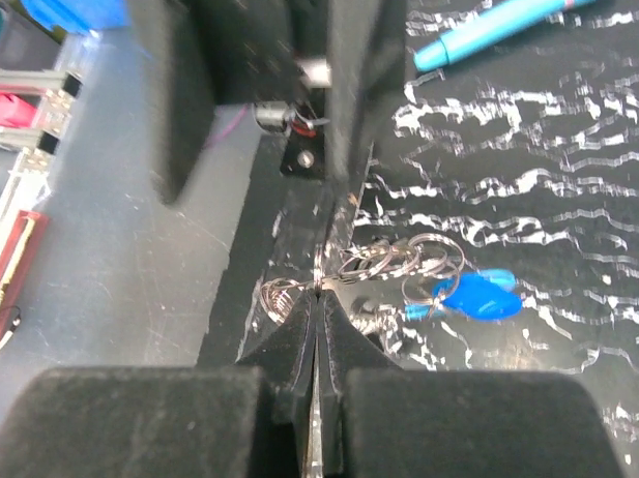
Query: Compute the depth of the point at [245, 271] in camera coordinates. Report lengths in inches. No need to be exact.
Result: 20 inches
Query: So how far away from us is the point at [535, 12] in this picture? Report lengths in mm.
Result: 450 millimeters
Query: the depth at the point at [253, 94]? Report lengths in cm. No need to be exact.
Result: 19 centimeters
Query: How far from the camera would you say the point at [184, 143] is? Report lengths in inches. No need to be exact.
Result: 6 inches
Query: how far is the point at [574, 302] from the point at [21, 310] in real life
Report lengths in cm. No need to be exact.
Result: 73 centimeters
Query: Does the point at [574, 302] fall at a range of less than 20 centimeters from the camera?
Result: nope
